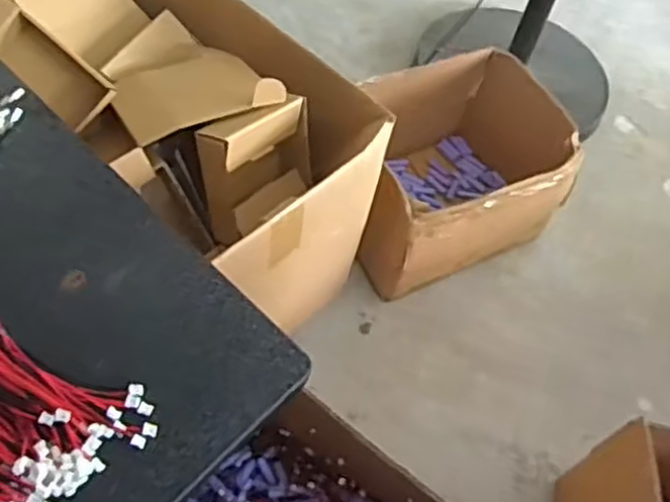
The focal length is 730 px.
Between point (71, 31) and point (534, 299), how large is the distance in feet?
3.127

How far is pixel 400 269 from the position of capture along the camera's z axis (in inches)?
49.12

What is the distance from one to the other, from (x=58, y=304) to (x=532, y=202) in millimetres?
976

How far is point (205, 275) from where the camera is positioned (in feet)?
1.522

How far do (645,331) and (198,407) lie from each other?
117.6 cm

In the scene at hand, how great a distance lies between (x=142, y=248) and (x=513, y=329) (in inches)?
41.12

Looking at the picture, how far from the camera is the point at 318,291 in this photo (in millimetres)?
1186

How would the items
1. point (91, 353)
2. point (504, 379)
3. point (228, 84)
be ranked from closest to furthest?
1. point (91, 353)
2. point (228, 84)
3. point (504, 379)

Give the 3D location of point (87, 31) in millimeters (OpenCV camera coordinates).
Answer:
(-379, -334, 1064)

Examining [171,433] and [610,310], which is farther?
[610,310]

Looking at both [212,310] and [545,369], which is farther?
[545,369]

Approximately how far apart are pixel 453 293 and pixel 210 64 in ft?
2.116

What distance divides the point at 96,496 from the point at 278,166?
0.742 metres

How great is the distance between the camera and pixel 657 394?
1.359 meters

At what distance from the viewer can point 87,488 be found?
39.1cm

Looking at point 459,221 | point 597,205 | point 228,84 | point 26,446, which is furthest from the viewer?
point 597,205

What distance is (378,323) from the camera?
1.369 m

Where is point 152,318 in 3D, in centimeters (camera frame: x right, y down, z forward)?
(-11.2, 4.0, 44.6)

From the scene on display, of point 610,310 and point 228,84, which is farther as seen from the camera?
point 610,310

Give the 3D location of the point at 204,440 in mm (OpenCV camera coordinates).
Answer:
(-73, 103, 414)

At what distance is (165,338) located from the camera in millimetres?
441

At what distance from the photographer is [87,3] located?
1.073m

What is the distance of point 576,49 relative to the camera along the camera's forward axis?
173.4 cm
